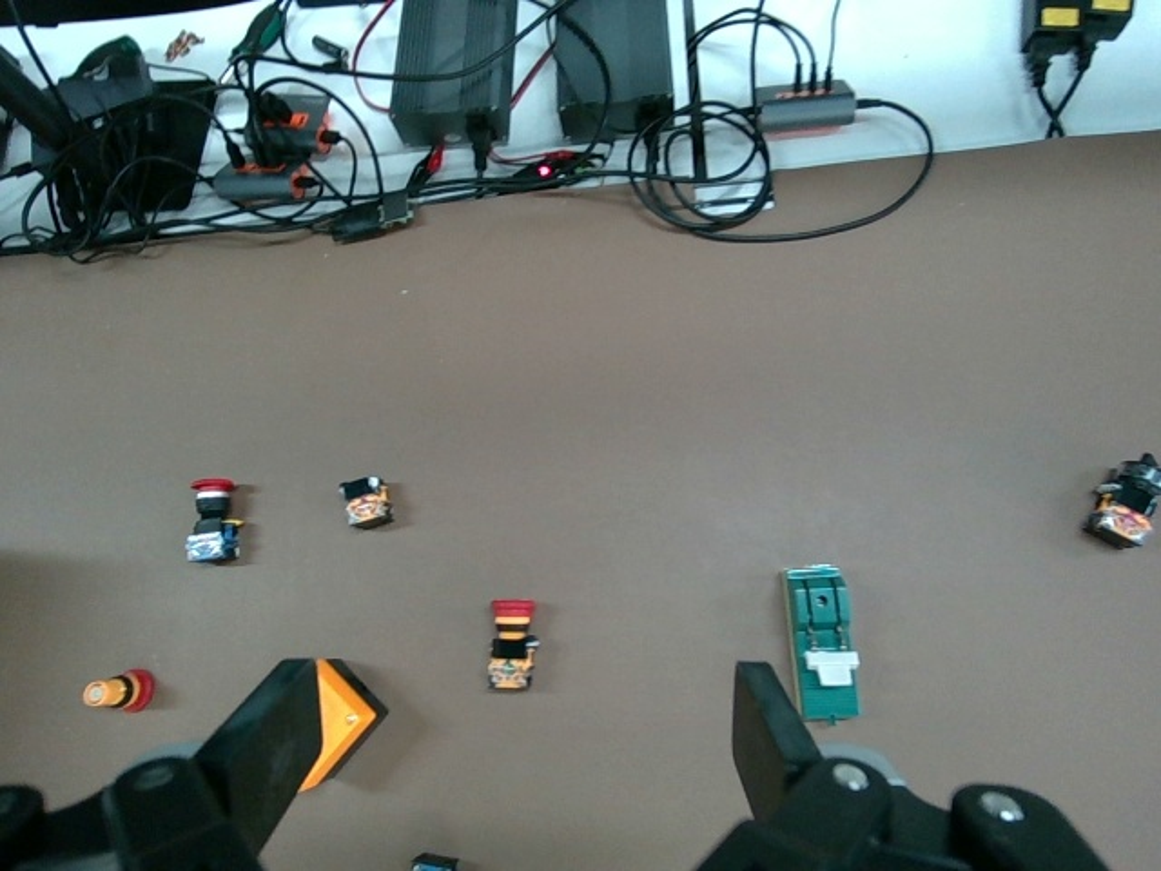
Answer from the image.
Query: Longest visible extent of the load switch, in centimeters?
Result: 12.4 centimetres
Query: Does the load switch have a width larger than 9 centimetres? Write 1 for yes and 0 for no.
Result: 0
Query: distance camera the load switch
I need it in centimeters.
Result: 56.1 centimetres
